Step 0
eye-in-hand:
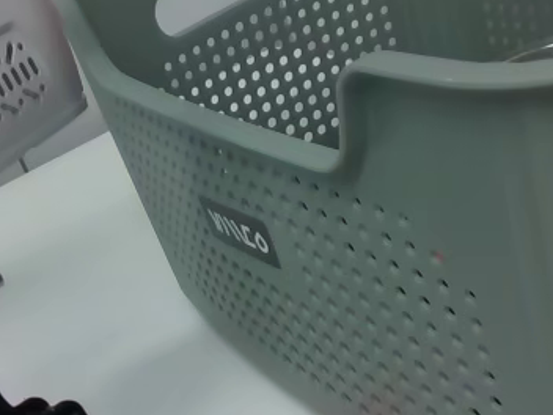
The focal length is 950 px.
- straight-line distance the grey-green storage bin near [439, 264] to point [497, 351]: 29mm
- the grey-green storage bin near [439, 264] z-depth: 272mm
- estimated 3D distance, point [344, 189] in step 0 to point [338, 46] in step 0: 298mm
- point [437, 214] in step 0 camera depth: 259mm
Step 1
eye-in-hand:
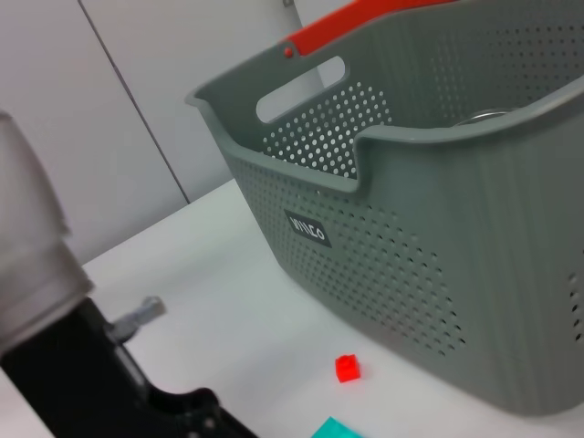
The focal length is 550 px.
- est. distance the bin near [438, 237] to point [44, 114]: 608mm
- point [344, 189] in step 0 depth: 289mm
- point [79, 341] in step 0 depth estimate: 531mm
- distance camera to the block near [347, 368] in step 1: 397mm
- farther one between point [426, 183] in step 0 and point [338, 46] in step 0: point [338, 46] in step 0
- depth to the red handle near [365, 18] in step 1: 557mm
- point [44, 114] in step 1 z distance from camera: 711mm
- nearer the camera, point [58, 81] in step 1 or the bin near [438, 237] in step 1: the bin near [438, 237] in step 1
